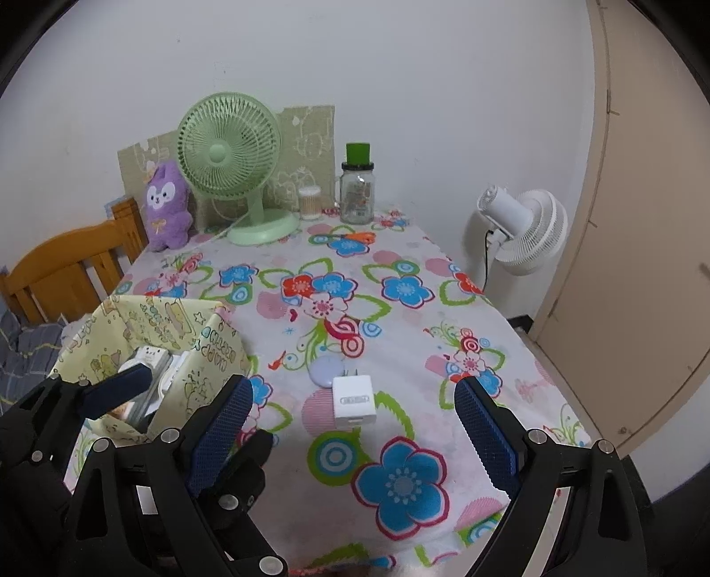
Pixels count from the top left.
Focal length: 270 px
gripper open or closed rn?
The gripper is open.
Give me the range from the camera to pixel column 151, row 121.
42.6 centimetres
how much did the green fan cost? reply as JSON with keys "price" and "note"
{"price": null, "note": "can't tell the fan's price from the photo"}
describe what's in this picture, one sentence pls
A black gripper reaches over a table with a colourful floral cloth holding a patterned open box, a small white plug-like block, a green fan, a purple plush toy and a jar with a green lid, with a white fan and a door to the right.
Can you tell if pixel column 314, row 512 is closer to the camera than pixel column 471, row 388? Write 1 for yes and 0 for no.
0
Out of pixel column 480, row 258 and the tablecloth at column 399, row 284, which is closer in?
the tablecloth at column 399, row 284
